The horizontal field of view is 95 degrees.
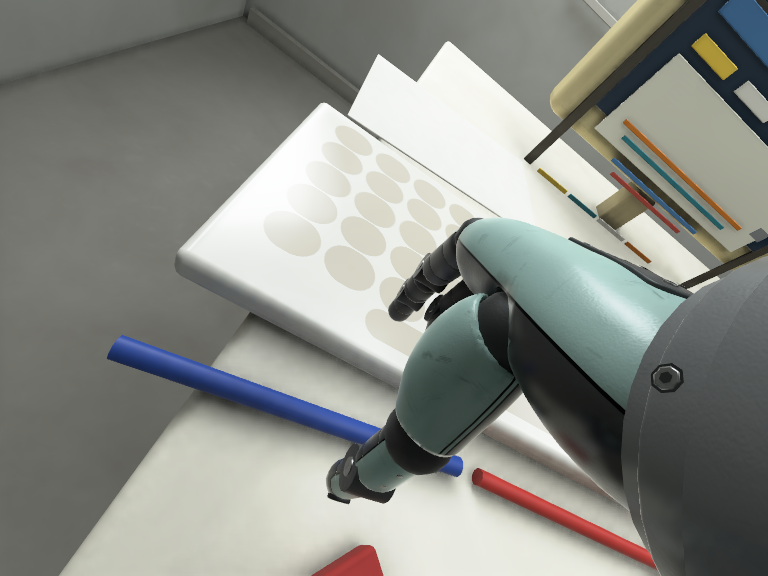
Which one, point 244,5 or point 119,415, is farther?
point 244,5

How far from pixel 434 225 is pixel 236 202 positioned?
0.739ft

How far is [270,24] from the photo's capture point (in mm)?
1876

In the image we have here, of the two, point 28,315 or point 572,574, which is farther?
point 28,315

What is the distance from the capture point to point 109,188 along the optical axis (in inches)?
41.03

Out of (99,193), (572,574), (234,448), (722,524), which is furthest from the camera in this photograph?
(99,193)

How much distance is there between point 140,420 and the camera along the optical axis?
802 millimetres

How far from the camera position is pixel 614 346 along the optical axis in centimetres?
5.8

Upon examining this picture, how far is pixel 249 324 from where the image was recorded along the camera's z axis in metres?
0.271

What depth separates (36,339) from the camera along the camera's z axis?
78.0 centimetres

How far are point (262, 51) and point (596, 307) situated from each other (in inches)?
89.58

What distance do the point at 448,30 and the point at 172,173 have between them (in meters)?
1.456

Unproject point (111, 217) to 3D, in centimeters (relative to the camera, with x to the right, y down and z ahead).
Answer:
(-77.4, -20.0, 100.2)

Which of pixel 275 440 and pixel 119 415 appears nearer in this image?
pixel 275 440

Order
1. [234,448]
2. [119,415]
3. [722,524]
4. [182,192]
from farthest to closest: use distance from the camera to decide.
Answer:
1. [182,192]
2. [119,415]
3. [234,448]
4. [722,524]

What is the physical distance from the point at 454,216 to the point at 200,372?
34.6cm

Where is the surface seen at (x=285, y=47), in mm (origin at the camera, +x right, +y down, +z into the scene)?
(-540, -1319, 1934)

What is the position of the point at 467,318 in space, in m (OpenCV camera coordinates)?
(0.021, 0.008, 0.089)

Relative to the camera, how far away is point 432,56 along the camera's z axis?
5.973ft

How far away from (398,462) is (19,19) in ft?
5.113

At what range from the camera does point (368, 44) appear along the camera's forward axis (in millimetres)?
1861

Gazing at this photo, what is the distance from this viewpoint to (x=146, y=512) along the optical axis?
0.613 feet

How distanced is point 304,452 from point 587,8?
2090 mm
